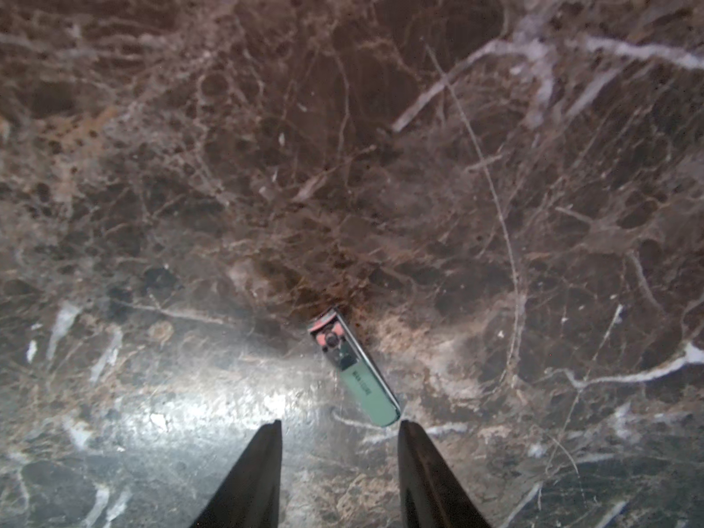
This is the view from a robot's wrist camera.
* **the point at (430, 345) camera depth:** 124 mm.
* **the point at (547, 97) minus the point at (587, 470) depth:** -44 mm.
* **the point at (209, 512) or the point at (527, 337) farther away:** The point at (527, 337).
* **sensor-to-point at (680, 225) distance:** 129 mm.
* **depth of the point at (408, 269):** 115 mm.
